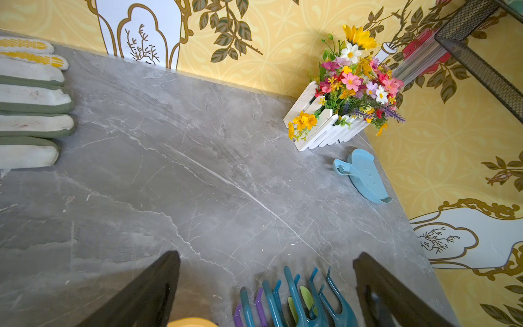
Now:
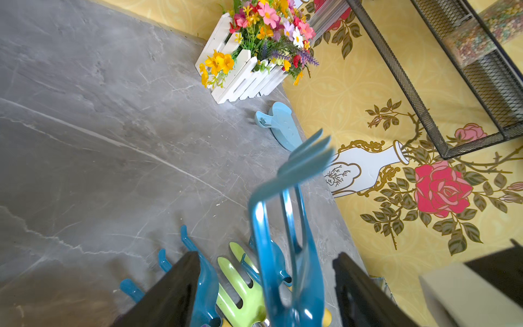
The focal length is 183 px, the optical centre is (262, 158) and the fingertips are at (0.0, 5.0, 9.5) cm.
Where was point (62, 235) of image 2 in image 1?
[192, 243]
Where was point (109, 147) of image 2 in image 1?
[222, 184]
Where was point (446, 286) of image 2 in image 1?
out of view
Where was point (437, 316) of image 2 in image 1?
out of view
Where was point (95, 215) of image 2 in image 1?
[210, 233]
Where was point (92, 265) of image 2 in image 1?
[204, 270]
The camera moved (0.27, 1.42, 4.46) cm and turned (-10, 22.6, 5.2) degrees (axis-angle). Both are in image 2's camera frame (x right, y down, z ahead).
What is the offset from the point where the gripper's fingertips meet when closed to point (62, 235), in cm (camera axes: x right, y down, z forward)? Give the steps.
Same point in image 1: (192, 243)
Lens distortion: small
Without the rotation = (192, 243) rotated by (10, -22.6, -5.2) degrees = (108, 233)
Parallax in x = 108 - 62 = 46 px
Pixels from centre = 108 - 262 = -154 px
Depth = (focal length * move right - pixels from centre * move ahead) / parallax = (183 * 0.27 - (-154) * 4.46) / 46 = (49.41 - (-686.84)) / 46 = 736.25 / 46 = 16.0 cm
Right of the camera ~ -17.6 cm
Down from the camera ~ 6.4 cm
Offset = (right, down, depth) - fingertips = (-17.6, 6.4, 16.0) - (0.0, 5.0, 9.5) = (-17.6, 1.4, 6.5) cm
Between the fingers? no
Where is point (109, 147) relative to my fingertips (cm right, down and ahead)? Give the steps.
Same point in image 1: (222, 184)
Lens distortion: small
Without the rotation = (222, 184) rotated by (10, -22.6, -5.2) degrees = (137, 161)
Parallax in x = 137 - 109 = 28 px
Pixels from centre = 137 - 262 = -125 px
Depth = (focal length * move right - pixels from centre * move ahead) / parallax = (183 * 0.27 - (-125) * 4.46) / 28 = (49.41 - (-557.5)) / 28 = 606.91 / 28 = 21.7 cm
Right of the camera ~ -18.3 cm
Down from the camera ~ -1.2 cm
Offset = (right, down, depth) - fingertips = (-18.3, -1.2, 21.7) - (0.0, 5.0, 9.5) = (-18.3, -6.2, 12.2) cm
Between the fingers? no
